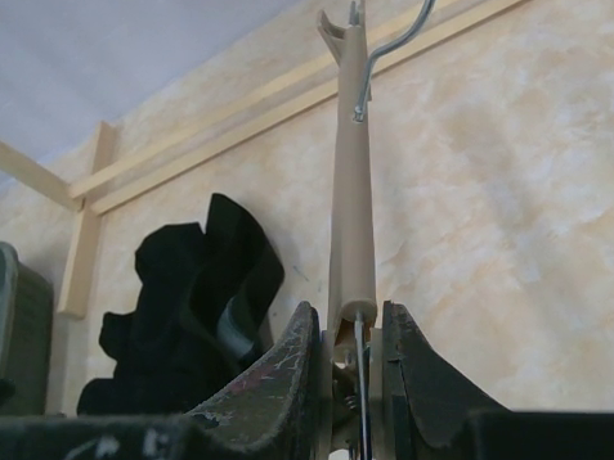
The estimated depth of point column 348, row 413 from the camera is 5 inches.
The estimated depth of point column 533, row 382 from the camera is 13 inches.
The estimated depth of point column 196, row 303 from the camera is 18 inches.
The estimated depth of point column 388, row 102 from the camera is 20 inches.
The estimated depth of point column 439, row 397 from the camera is 3 inches.
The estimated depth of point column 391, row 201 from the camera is 18 inches.
